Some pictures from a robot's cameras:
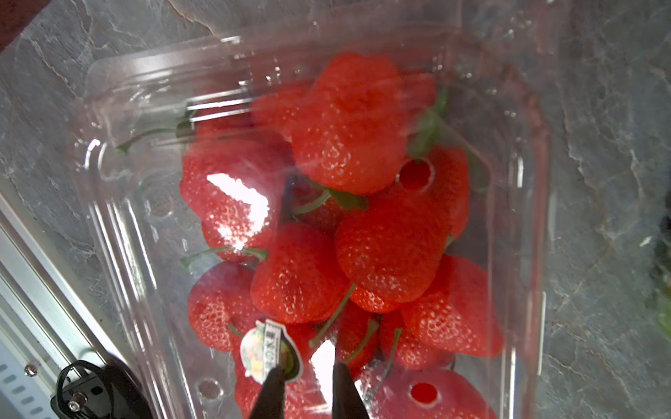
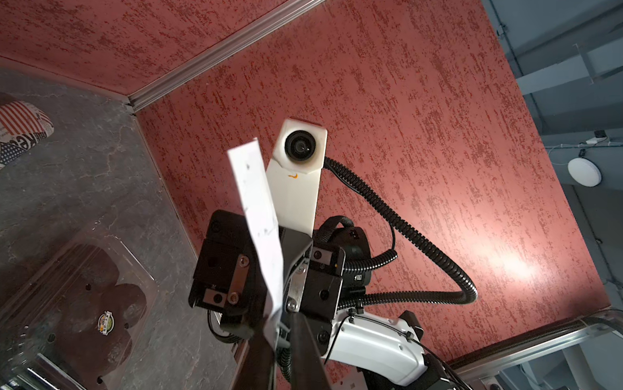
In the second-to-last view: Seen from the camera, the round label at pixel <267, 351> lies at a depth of 3.7 in.
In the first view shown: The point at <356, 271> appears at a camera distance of 4.3 in.
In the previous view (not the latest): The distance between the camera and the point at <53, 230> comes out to 7.5 in.
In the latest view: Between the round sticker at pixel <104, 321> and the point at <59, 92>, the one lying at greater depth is the point at <59, 92>.
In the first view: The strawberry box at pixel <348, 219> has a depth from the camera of 4.4 in.
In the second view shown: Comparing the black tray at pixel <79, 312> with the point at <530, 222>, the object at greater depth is the point at <530, 222>.
